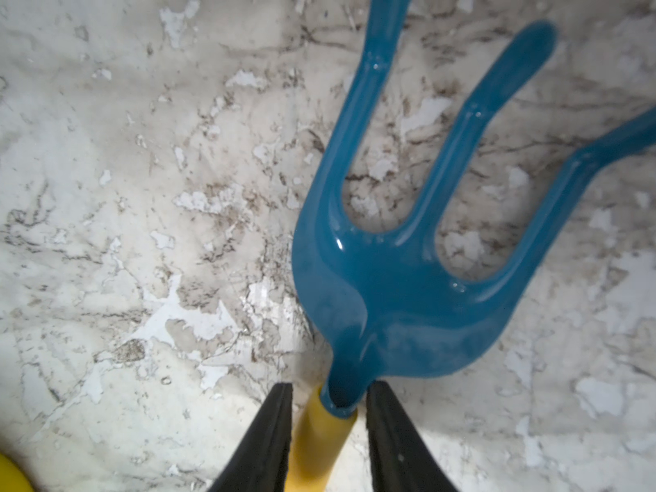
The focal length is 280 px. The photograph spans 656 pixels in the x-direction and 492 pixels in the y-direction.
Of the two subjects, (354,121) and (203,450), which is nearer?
(354,121)

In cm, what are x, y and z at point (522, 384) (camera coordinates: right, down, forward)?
(6.6, 4.4, 9.6)

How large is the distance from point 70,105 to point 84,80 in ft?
0.035

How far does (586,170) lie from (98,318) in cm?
18.2

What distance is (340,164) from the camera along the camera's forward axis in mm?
87

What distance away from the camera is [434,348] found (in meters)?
0.093

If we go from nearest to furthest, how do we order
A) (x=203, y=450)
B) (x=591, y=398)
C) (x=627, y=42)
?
(x=627, y=42), (x=591, y=398), (x=203, y=450)

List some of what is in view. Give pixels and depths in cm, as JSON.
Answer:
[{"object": "yellow handle", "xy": [317, 447], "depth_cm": 9.4}, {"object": "marble table", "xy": [97, 255], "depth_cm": 10.9}]

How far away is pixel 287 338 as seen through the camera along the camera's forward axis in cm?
10.4

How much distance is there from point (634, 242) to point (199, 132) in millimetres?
139

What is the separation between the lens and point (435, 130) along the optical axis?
3.26 inches

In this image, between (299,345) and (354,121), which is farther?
(299,345)

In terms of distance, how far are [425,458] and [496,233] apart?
0.204ft

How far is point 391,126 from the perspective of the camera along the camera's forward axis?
8.4cm

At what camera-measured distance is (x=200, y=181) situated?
9.7 cm

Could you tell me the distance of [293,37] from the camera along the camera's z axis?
0.271 ft

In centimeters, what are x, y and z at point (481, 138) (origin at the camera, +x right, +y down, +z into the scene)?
(4.5, -2.9, 8.2)

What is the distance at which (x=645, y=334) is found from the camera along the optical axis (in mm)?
87
